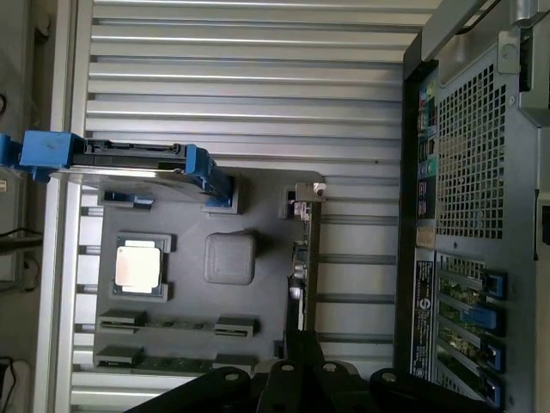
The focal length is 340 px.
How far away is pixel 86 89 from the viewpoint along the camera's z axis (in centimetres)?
35.5

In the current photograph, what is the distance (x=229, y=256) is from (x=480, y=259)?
161 mm

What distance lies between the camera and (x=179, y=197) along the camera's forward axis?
0.29 metres

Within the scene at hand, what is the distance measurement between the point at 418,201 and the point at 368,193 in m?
0.05

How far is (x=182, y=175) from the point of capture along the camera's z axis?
0.648ft

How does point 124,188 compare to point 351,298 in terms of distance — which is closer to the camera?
point 124,188

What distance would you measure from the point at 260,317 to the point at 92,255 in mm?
183

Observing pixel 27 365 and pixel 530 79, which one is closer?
pixel 530 79

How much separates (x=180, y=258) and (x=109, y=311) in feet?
0.28

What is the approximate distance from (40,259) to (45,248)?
1.03 metres

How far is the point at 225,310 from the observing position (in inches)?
13.14

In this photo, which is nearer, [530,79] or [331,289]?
[530,79]

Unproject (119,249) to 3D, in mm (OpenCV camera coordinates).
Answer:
(-148, 37, 323)

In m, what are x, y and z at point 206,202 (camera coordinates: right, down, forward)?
(-0.064, -0.008, 0.324)

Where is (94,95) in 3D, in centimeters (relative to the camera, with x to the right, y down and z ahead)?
(-19.1, -12.2, 35.6)

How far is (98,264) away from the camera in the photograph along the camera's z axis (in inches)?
13.52

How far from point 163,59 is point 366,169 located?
0.24 meters

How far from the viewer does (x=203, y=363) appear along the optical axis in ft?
1.07

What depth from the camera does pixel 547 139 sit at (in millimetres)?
170

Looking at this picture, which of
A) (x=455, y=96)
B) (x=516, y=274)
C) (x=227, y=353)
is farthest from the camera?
(x=227, y=353)

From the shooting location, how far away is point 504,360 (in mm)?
190

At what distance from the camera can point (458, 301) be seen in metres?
0.28

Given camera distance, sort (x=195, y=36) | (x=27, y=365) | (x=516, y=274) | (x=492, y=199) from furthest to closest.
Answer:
(x=27, y=365) > (x=195, y=36) > (x=492, y=199) > (x=516, y=274)
